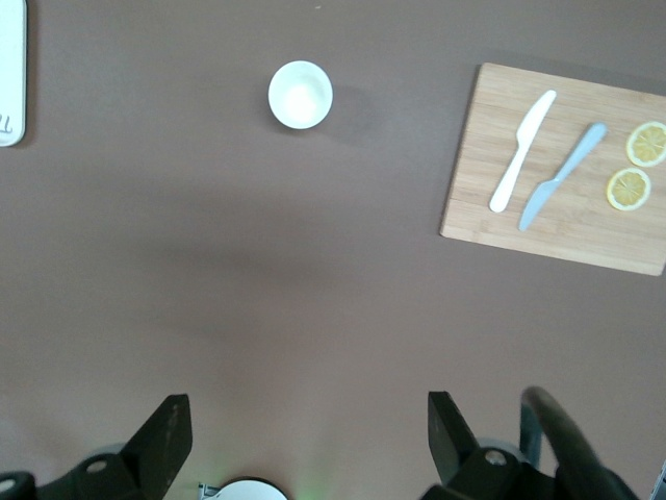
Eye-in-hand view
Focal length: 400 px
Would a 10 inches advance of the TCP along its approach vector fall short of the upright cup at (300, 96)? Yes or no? Yes.
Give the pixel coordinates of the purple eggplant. Not in the image.
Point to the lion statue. Can't see any lion statue.
